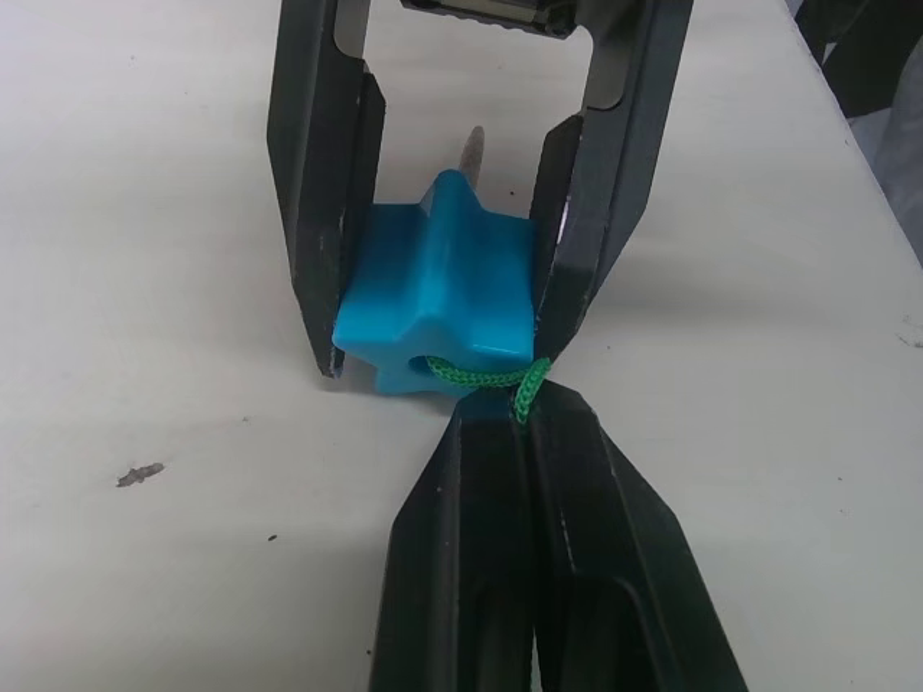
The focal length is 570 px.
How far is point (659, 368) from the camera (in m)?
0.11
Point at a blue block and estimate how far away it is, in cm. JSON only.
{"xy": [440, 287], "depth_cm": 8.2}
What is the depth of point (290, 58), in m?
0.08
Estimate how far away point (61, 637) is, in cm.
8.0
